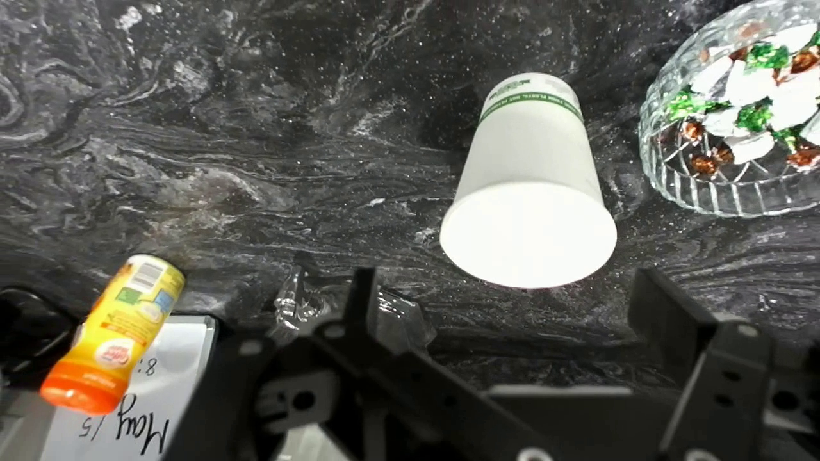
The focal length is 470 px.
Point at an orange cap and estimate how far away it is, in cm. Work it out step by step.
Position in the image: (84, 387)
Opposite edges: (76, 410), (89, 367)
Span in the image = √((89 − 76)² + (410 − 367)²) = 45 px
Actual span ≈ 4.7 cm
Depth = focal length × actual span / span in the image = 470 × 4.7 / 45 = 49.1 cm
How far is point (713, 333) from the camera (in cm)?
12.1
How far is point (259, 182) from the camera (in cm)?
42.9
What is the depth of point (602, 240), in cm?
20.8
